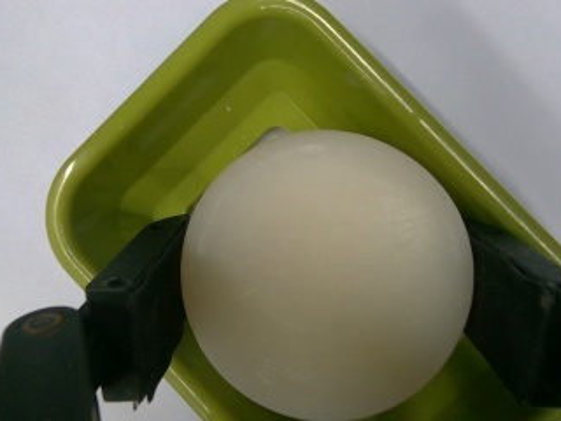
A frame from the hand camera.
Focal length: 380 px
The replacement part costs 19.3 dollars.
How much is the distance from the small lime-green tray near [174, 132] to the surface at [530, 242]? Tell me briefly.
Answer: 4 inches or so.
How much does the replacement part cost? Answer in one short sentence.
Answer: The replacement part costs 19.3 dollars.
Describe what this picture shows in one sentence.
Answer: A smooth, cream-white round object sits between two dark gripper jaws over a shiny green tray on a pale surface.
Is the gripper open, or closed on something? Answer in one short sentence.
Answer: The gripper's jaws are apart, with a round object between them.
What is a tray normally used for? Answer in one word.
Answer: Holding
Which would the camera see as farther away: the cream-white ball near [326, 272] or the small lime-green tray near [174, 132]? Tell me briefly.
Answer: Farther: the small lime-green tray
